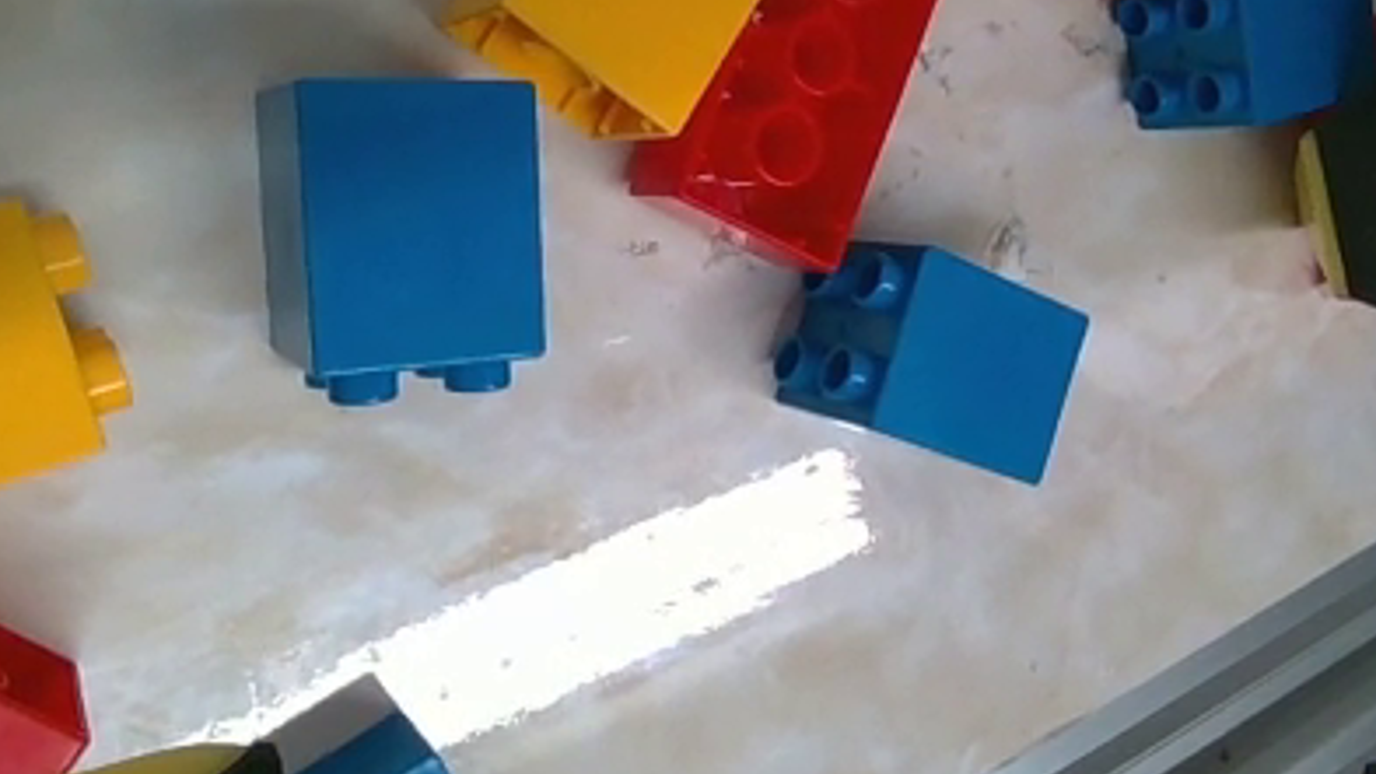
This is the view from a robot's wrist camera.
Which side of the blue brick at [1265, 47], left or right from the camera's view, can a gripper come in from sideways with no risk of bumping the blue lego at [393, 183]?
Right

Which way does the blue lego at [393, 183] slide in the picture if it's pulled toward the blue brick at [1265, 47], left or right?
Right

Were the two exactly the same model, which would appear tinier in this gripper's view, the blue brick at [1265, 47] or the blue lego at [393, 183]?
The blue brick

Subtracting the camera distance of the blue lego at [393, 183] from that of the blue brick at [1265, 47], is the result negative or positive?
Positive

